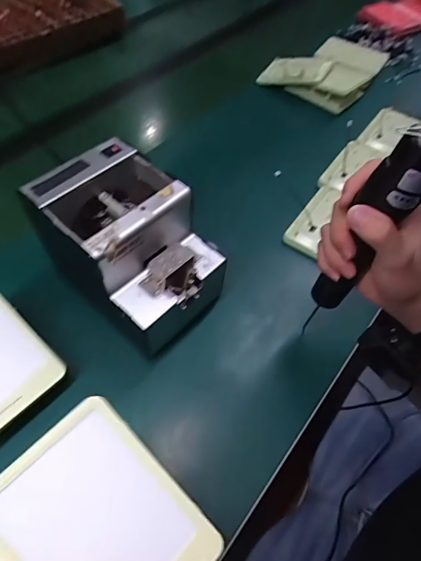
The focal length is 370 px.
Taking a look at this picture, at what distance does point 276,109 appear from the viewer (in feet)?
2.476

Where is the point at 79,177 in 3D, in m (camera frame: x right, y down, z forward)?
(-0.133, -0.105, 0.376)

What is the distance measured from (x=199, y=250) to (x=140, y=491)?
24.1 cm

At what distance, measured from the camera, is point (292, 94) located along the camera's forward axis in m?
0.735

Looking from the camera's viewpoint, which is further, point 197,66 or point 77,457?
point 197,66

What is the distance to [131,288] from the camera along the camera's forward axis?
38.4cm

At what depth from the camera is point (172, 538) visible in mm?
267

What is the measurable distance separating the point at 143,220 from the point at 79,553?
0.267m

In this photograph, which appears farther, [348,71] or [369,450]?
[348,71]

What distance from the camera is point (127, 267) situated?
392 mm

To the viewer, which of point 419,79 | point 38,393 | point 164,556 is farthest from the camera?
point 419,79

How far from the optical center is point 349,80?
756 millimetres

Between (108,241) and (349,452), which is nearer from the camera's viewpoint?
(108,241)

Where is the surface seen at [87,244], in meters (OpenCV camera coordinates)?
(-0.110, -0.033, 0.332)

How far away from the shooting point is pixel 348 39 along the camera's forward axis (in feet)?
2.650

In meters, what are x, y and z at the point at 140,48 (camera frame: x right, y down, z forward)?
(-0.180, -0.595, 0.946)

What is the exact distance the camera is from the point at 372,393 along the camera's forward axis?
0.591 m

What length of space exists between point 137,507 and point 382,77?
884mm

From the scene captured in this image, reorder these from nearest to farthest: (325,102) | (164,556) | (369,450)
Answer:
(164,556)
(369,450)
(325,102)

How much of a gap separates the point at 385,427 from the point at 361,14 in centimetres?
93.0

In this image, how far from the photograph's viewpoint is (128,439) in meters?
0.254

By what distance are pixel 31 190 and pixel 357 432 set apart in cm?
52.6

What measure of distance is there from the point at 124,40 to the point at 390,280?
3.052ft
